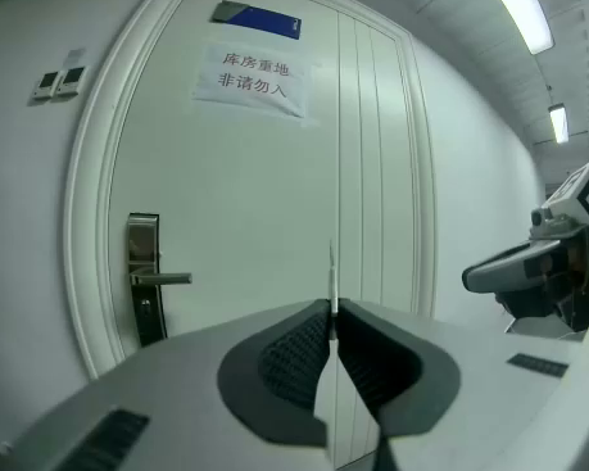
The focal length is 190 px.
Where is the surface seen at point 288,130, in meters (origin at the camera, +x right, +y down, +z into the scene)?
(-0.023, -0.273, 0.462)

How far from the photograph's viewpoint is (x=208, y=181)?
42.3 centimetres

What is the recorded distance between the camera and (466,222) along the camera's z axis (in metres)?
0.674

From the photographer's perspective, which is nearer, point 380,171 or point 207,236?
point 207,236

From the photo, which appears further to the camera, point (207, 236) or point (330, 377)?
point (330, 377)

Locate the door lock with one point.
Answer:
(145, 280)

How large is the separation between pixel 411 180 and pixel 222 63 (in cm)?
70.6

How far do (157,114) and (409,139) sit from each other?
2.627 ft

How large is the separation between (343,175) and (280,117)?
235 millimetres

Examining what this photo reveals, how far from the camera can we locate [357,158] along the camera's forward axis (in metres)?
0.525

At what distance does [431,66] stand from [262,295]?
1.285m

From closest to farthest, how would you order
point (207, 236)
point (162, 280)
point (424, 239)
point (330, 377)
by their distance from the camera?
point (162, 280)
point (207, 236)
point (330, 377)
point (424, 239)

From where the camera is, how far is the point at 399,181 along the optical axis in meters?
0.576

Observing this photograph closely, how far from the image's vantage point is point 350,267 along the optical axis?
537 millimetres

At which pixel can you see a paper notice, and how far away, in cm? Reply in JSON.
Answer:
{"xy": [249, 75], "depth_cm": 41.6}

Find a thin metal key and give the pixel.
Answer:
(332,272)

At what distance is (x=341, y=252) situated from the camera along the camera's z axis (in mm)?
526

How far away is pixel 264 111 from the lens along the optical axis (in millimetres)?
441

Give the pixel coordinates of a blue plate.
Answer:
[256, 18]

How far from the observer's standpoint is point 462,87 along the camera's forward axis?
0.697 metres

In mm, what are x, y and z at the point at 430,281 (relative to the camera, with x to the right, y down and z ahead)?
(499, 190, 618)
